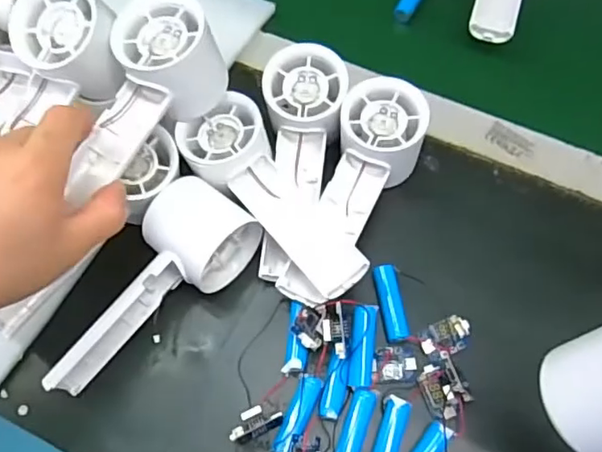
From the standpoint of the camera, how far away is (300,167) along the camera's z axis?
397 mm

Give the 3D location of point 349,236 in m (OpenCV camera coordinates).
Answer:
(0.032, 0.008, 0.364)

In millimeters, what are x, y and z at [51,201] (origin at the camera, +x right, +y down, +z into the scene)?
(-125, -12, 285)

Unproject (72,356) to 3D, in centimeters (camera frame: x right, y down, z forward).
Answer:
(-13.8, 7.9, 33.6)

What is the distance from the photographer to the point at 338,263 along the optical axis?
34.6cm

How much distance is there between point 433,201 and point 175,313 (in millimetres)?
199

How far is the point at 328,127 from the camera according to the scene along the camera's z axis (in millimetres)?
387

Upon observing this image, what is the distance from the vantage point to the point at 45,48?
0.342 m

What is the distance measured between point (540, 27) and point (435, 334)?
0.946 meters

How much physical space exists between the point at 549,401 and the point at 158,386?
0.757 feet

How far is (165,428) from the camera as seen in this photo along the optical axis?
0.346 metres

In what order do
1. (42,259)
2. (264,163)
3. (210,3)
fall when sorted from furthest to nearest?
(210,3) > (264,163) > (42,259)

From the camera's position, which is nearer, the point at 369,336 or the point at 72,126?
the point at 72,126

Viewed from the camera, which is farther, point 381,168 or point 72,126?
point 381,168

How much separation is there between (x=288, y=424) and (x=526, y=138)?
273 mm

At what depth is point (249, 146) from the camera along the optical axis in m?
0.366

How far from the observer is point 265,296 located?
377 mm

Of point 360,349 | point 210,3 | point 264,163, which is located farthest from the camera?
point 210,3

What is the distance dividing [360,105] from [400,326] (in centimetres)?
15.0

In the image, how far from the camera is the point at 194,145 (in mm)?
378

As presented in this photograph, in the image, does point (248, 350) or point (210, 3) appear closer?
point (248, 350)

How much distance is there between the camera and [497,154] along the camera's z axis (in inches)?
16.47

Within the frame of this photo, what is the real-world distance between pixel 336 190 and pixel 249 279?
0.084 metres
